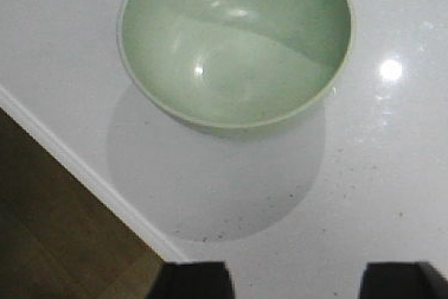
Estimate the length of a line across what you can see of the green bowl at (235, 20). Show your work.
True size ≈ 13.0 cm
Edges: (119, 30), (350, 30)
Apparent size = 350 - 119 = 231 px
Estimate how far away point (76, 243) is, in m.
1.121
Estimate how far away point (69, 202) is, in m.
1.153
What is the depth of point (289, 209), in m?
0.350
